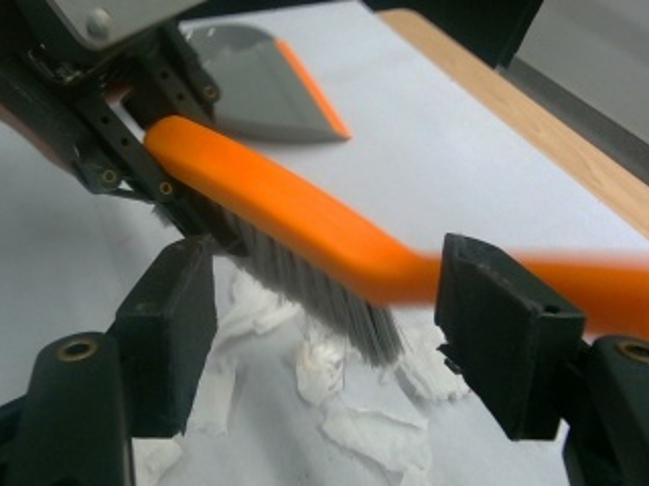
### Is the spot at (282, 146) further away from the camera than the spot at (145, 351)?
Yes

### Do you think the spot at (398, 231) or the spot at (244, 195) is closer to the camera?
Closer: the spot at (244, 195)

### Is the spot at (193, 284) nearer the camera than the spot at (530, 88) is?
Yes

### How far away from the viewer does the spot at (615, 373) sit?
The spot at (615, 373) sits about 6 cm away.

